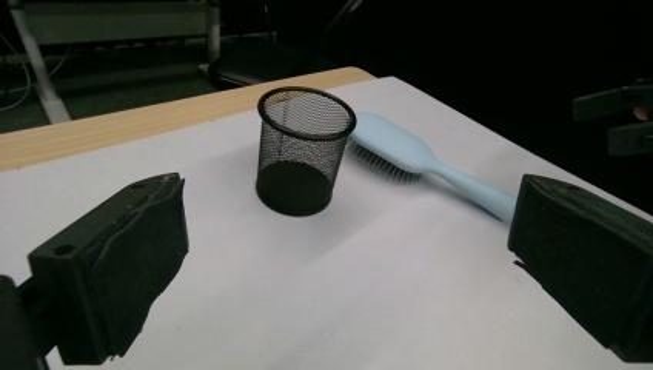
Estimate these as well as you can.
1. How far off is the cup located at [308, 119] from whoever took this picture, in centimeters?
roughly 35.2 cm
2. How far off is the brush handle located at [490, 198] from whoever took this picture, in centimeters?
roughly 38.2 cm
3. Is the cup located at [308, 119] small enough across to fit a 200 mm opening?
yes
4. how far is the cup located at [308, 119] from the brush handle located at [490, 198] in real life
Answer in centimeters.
roughly 22.5 cm
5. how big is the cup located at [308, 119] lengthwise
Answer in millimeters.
roughly 127 mm
